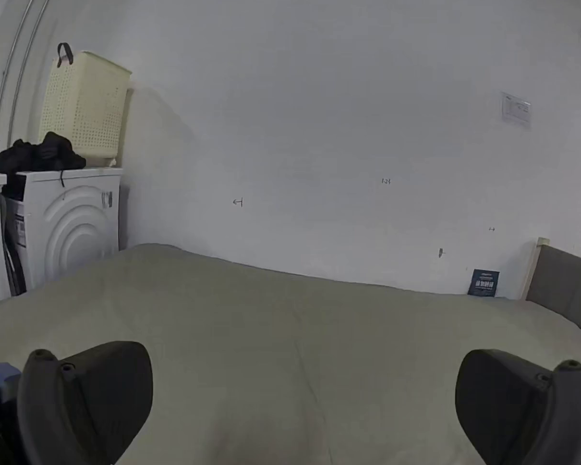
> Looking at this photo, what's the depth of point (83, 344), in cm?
~46.6cm
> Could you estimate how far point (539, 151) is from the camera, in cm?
~99.0cm
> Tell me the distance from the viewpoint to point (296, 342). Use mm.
~671mm
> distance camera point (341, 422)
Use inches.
~16.5in
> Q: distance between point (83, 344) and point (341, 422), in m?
~0.564m
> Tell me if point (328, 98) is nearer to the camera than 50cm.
No
